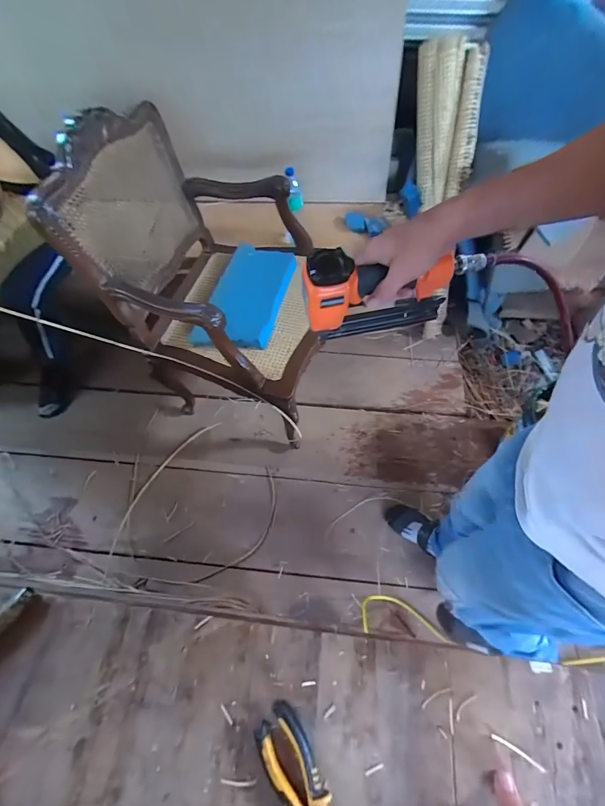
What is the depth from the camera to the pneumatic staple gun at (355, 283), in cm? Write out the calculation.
Edges: (302, 266), (486, 264)
Physical size across the line of sight: about 25.9 cm
Size in pixels = sqrt((486 - 302)^2 + (266 - 264)^2) = 184 px
Focal length: about 370 px
Depth = focal length * physical size / size in pixels = 370 * 25.9 / 184 = 52.1 cm
